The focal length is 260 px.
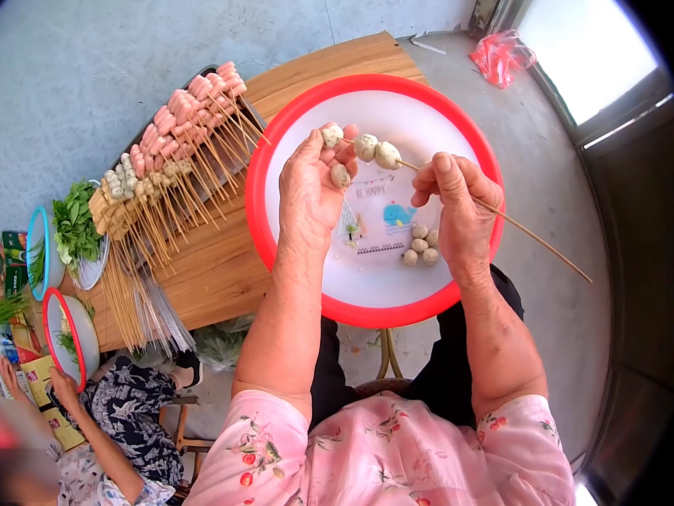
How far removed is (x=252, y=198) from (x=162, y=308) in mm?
390

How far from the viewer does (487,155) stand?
1.042 ft

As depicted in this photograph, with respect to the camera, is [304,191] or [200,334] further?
[200,334]

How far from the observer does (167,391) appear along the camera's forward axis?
0.560m

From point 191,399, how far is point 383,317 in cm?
95.0

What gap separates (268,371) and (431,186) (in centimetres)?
25.2

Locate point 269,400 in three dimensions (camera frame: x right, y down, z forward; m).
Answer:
(-0.067, 0.155, 0.234)

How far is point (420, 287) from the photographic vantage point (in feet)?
1.343

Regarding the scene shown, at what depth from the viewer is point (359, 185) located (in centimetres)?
45.2

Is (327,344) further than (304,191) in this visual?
Yes

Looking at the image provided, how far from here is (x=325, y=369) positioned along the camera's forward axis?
351 millimetres

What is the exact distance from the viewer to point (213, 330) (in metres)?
0.693

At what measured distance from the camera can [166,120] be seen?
0.369 metres

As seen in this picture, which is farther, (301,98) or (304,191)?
(301,98)

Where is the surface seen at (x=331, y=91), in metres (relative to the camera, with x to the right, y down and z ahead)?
(-0.003, -0.252, 0.350)

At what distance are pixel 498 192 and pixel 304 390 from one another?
289 millimetres

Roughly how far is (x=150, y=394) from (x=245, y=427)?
1.769 feet

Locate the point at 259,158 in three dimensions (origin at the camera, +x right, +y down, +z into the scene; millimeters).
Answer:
(-113, -141, 356)

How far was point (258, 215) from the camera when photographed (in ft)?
1.172

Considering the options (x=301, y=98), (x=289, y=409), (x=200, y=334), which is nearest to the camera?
(x=289, y=409)

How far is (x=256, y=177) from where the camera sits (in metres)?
0.356

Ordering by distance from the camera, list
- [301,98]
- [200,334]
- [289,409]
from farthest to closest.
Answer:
[200,334], [301,98], [289,409]

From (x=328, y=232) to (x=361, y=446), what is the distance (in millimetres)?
240
